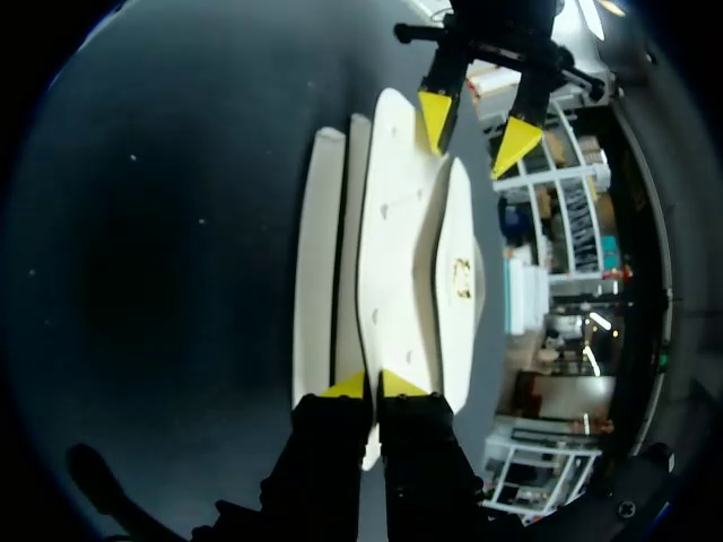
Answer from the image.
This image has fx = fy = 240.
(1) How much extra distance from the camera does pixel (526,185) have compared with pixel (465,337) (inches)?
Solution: 81.7 inches.
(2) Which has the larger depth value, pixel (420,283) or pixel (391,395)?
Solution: Pixel (420,283).
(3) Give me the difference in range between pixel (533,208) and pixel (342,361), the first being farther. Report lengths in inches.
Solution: 80.5 inches.
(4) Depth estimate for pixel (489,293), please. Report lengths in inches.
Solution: 14.5 inches.
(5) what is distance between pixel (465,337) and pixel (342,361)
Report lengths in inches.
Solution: 3.4 inches.
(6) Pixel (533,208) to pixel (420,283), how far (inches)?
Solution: 112.1 inches.
